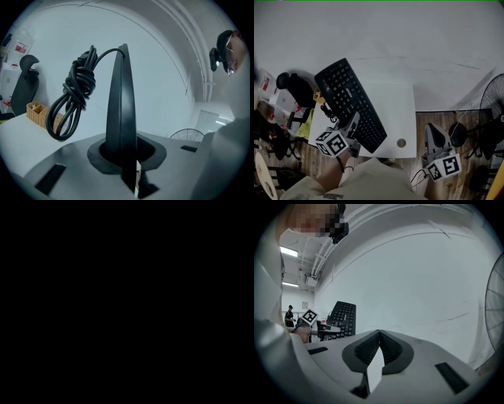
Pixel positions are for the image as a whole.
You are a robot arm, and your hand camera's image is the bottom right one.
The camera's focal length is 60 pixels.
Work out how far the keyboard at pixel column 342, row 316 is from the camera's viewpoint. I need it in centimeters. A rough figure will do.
33 centimeters or so.
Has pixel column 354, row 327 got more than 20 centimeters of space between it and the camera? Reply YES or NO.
YES
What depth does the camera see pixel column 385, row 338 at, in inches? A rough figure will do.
It's roughly 3 inches from the lens.
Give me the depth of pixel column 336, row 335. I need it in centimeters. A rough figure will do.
It's 23 centimeters away.
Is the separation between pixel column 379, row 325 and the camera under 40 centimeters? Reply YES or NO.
NO
